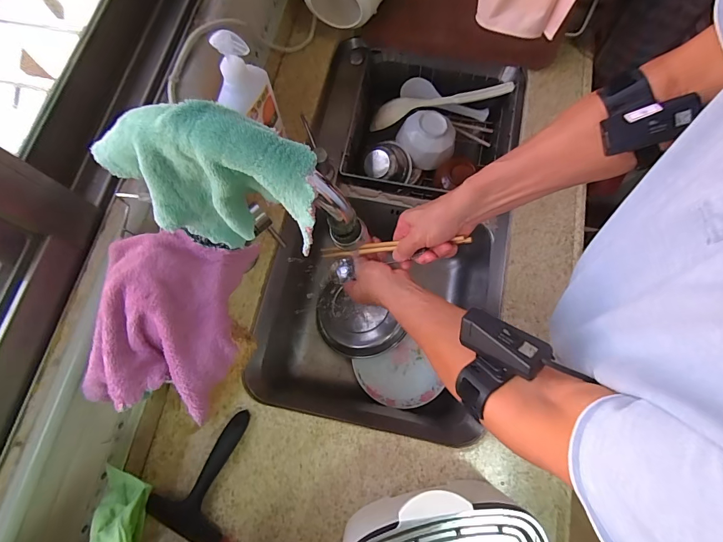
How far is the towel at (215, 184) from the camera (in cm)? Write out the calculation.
Edges: (90, 148), (314, 211)
Real size parallel to the image plane ≈ 18.4 cm
Apparent size = √((314 - 90)² + (211 - 148)²) = 233 px
Focal length ≈ 370 px
Depth = focal length × real size / apparent size = 370 × 18.4 / 233 = 29.2 cm
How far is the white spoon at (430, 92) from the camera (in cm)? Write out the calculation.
Edges: (401, 86), (489, 113)
Real size parallel to the image plane ≈ 19.5 cm
Apparent size = √((489 - 401)² + (113 - 86)²) = 92 px
Depth = focal length × real size / apparent size = 370 × 19.5 / 92 = 78.4 cm
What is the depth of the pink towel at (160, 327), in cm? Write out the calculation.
Edges: (162, 230), (125, 408)
Real size parallel to the image plane ≈ 17.4 cm
Apparent size = √((162 - 125)² + (408 - 230)²) = 182 px
Depth = focal length × real size / apparent size = 370 × 17.4 / 182 = 35.4 cm
